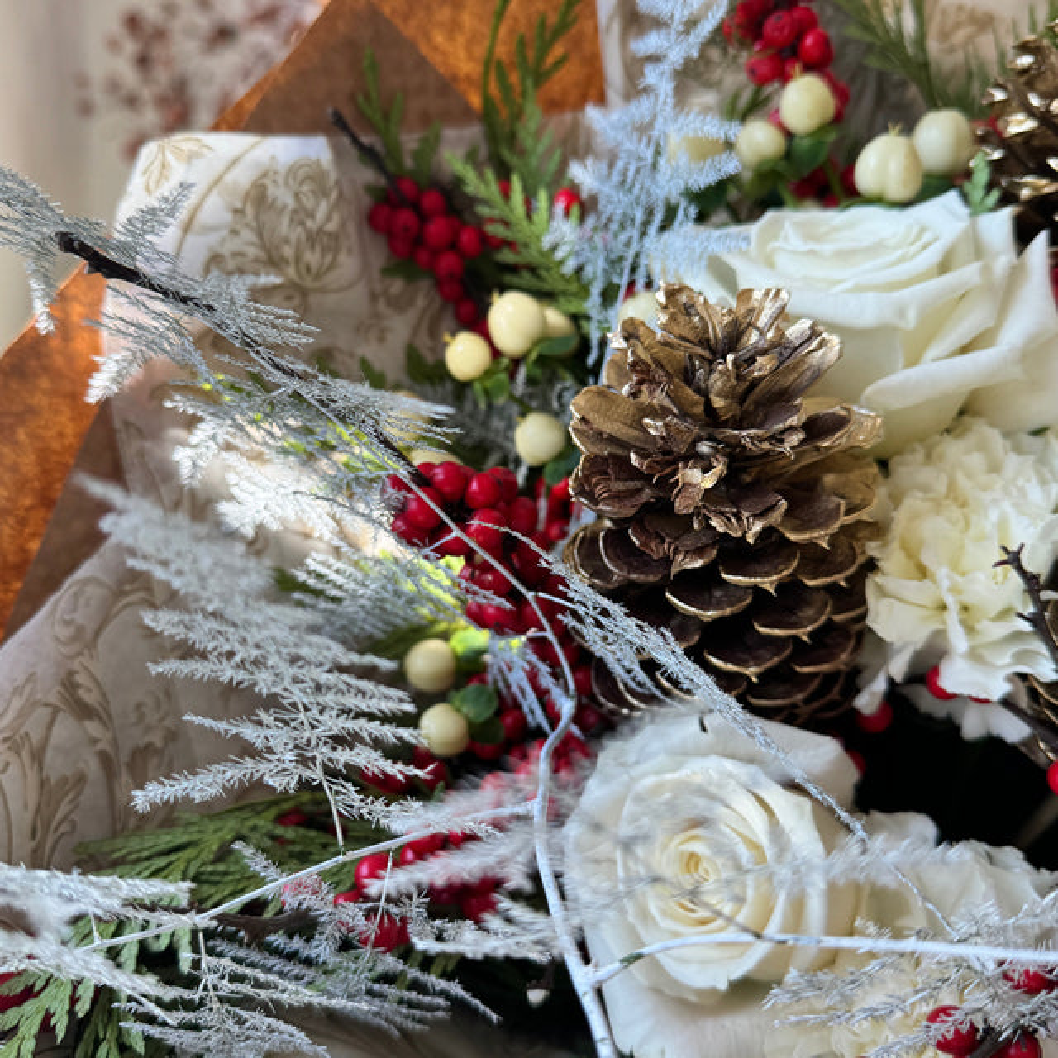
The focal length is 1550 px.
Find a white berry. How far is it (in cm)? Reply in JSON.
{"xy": [888, 169], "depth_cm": 32.6}
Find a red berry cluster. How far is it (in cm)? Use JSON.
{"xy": [513, 557], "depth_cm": 28.8}
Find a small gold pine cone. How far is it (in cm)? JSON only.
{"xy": [729, 498], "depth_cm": 27.8}
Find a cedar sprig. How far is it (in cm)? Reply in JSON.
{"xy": [521, 235], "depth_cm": 33.9}
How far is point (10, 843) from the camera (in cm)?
28.4
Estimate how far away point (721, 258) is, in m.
0.317
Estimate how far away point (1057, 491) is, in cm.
28.5
